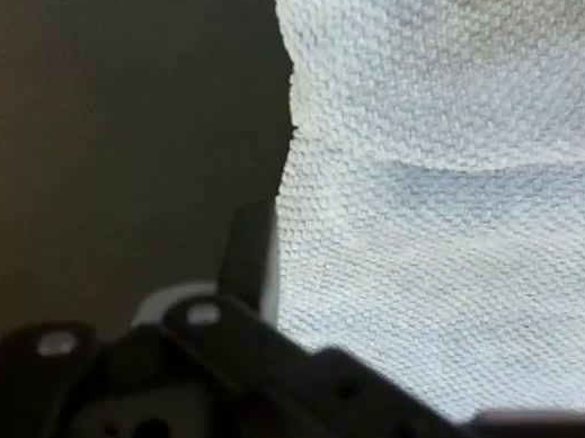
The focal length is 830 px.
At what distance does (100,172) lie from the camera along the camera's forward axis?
1.160ft

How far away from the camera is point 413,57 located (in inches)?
10.25

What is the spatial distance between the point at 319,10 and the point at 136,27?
80mm

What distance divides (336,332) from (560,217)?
10.5cm

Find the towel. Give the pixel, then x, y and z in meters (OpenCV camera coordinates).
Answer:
[529, 45], at (0.076, -0.056, 0.258)

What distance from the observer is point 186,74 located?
31.5 centimetres

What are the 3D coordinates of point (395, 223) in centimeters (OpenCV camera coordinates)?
(3.9, 0.2, 31.5)

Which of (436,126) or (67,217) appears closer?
(436,126)

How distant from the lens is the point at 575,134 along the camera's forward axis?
275mm

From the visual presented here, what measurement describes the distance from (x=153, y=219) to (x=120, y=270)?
0.130ft

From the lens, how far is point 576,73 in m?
0.262

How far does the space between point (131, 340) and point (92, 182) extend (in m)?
0.246

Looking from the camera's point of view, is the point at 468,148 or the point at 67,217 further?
the point at 67,217

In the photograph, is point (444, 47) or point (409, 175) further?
point (409, 175)

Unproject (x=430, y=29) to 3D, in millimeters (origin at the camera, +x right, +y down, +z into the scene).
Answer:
(43, -60, 255)

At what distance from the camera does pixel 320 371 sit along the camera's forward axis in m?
0.098

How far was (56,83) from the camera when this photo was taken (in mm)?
323

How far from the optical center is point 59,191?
0.364 meters
